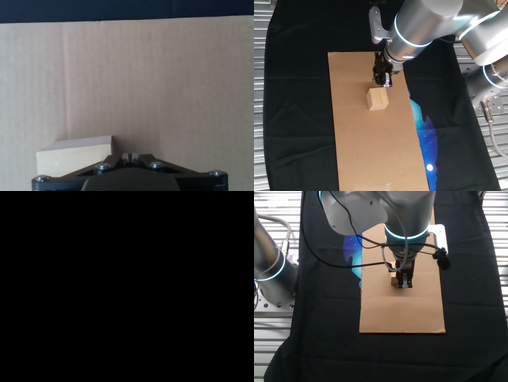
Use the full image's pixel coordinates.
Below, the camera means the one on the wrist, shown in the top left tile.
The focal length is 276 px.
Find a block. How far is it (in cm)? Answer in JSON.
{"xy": [75, 153], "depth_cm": 22.5}
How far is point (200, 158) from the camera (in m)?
0.293
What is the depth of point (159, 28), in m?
0.303
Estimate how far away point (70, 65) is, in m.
0.292
